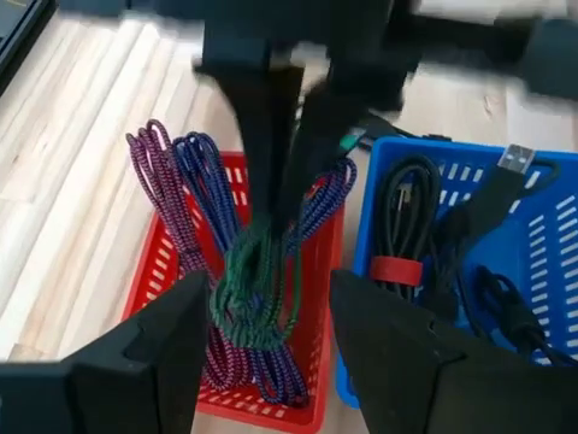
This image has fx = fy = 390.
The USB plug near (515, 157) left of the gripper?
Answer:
no
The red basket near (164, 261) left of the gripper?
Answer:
yes
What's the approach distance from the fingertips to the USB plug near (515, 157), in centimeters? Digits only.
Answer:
8.7
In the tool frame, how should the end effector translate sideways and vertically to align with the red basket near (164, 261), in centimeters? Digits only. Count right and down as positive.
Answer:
[-5.6, 5.3]
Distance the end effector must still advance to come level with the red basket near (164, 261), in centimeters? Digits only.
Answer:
12.7
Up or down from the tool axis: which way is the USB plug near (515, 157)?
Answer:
up
